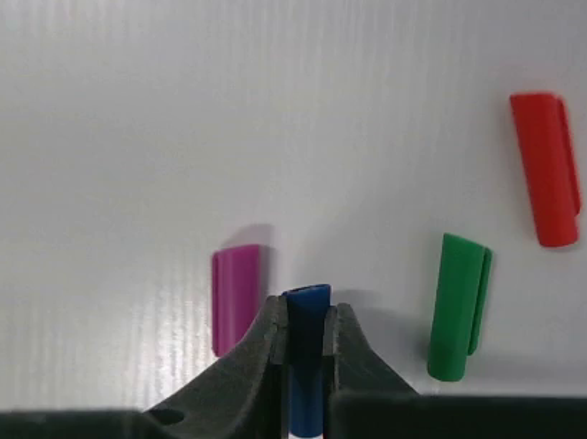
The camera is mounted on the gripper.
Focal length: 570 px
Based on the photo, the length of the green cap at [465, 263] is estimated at 40 millimeters.
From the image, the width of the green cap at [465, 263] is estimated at 13 millimeters.
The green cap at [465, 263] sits 153 millimeters from the camera.
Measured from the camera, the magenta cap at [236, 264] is 155 millimeters away.
